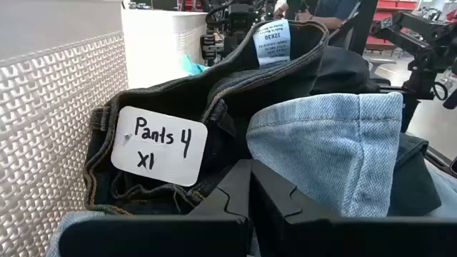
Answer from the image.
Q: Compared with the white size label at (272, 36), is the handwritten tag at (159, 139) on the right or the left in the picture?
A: left
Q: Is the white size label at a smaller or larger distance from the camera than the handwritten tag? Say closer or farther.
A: farther
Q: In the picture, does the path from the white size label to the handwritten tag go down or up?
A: down
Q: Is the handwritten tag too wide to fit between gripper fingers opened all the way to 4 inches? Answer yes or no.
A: no
